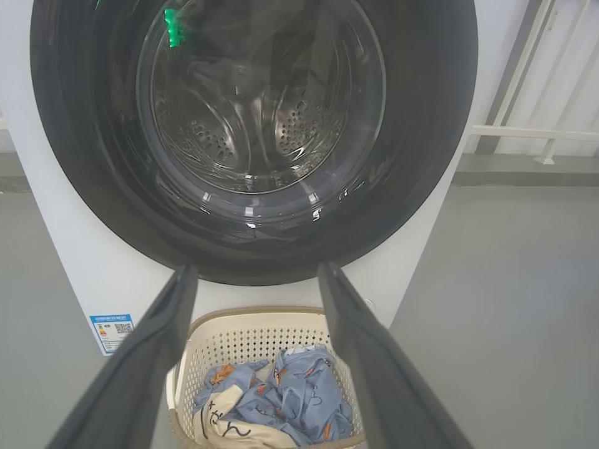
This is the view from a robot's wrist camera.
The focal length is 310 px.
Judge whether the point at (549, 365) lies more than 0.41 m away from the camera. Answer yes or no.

yes

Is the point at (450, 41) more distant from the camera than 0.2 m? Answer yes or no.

yes

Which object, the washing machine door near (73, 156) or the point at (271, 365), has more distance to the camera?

the point at (271, 365)

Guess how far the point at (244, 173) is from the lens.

0.456 m

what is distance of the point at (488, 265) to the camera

0.948 m

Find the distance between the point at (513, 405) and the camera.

0.587 m

